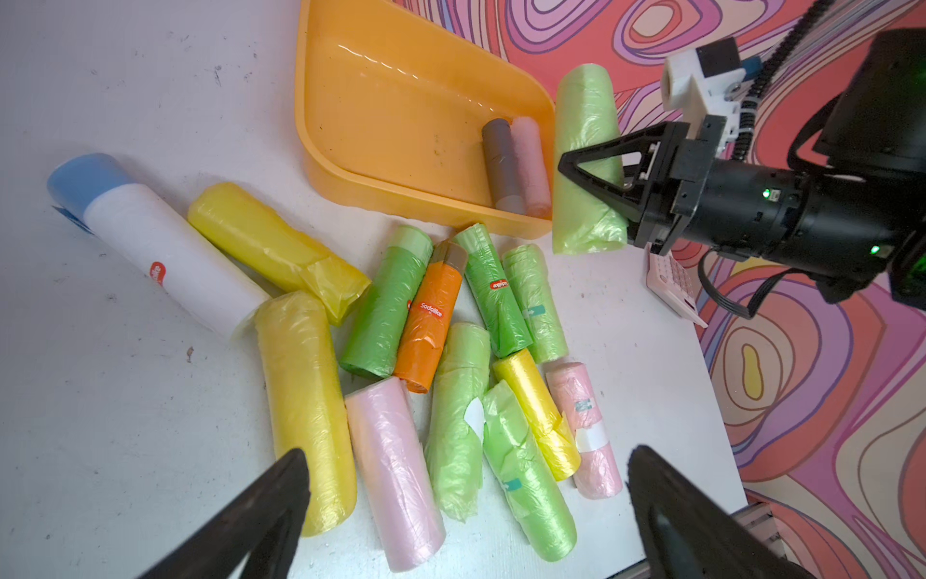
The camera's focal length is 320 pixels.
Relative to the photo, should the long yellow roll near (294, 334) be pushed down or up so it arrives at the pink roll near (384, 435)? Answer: down
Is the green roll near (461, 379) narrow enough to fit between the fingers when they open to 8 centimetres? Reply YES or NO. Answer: YES
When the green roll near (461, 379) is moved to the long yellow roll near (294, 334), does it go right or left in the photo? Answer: left
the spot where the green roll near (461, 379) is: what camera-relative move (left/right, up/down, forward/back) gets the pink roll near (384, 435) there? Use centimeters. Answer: right: 6.1 centimetres, then up: 2.9 centimetres, then forward: 4.8 centimetres
